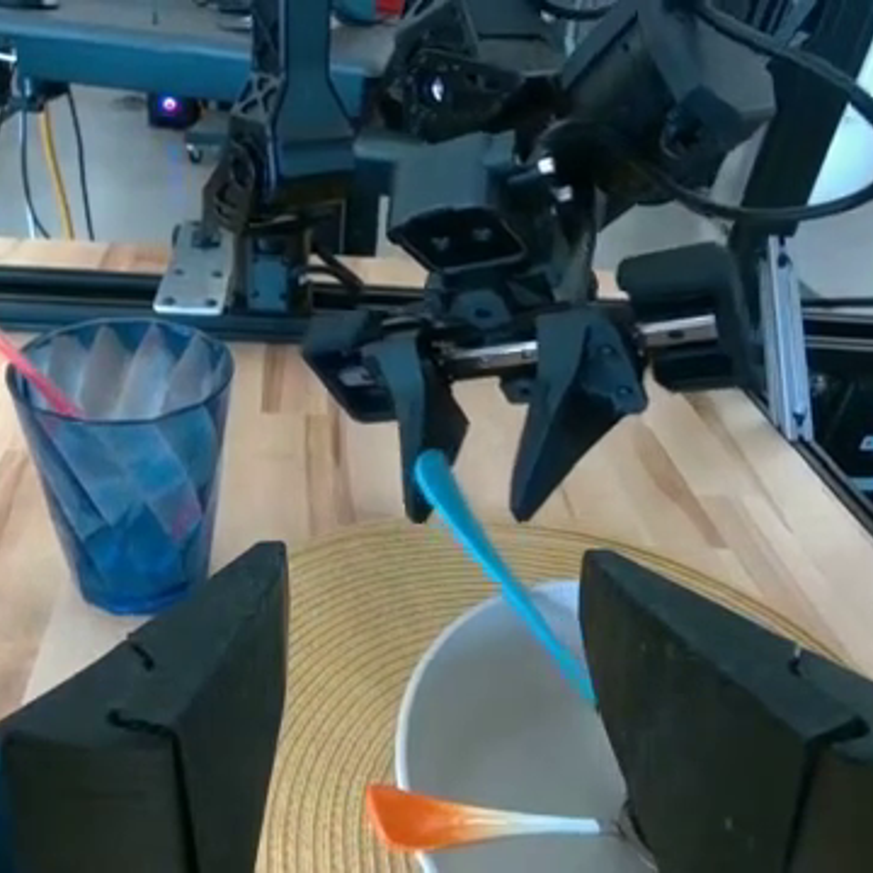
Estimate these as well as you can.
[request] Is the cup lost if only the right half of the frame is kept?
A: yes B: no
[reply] A
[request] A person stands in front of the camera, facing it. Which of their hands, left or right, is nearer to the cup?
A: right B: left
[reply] A
